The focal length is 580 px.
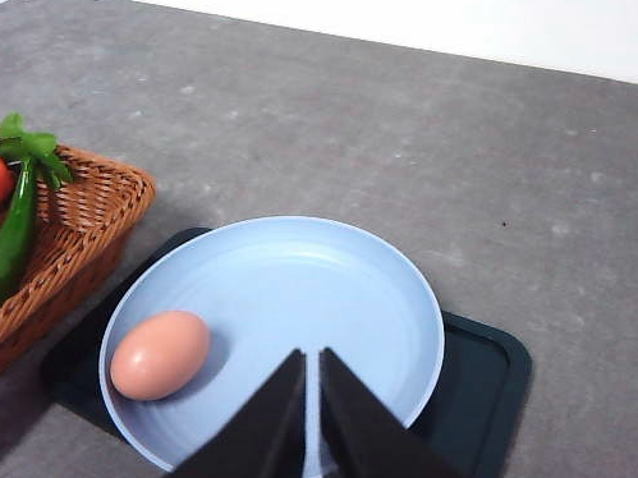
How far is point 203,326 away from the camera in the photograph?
1.108 feet

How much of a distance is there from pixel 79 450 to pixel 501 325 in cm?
26.3

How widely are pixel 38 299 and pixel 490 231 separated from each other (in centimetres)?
31.6

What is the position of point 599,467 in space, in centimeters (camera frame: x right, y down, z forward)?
(14.6, 11.9, 30.8)

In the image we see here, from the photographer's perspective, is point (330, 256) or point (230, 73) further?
point (230, 73)

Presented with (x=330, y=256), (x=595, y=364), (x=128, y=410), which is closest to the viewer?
(x=128, y=410)

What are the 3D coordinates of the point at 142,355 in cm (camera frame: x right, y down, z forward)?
(-9.4, 6.3, 31.0)

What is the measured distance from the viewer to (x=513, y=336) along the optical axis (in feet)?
1.184

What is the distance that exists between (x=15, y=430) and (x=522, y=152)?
44.7cm

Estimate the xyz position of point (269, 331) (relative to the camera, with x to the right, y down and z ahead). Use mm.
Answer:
(-32, 59, 369)

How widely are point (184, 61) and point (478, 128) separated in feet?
1.170

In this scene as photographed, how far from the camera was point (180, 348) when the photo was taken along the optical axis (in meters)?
0.318

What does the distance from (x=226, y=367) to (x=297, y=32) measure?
1.736ft

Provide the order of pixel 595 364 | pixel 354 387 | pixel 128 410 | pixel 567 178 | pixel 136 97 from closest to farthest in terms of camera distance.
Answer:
pixel 354 387 → pixel 128 410 → pixel 595 364 → pixel 567 178 → pixel 136 97

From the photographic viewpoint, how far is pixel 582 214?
460 millimetres

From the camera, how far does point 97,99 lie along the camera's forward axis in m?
0.623

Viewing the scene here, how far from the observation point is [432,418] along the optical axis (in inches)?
12.86

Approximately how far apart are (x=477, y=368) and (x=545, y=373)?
4.0cm

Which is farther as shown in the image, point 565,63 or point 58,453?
point 565,63

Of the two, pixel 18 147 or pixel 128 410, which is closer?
pixel 128 410

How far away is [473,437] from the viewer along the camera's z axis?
0.317 meters

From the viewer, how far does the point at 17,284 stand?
1.271 ft

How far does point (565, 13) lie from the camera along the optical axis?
1.987ft
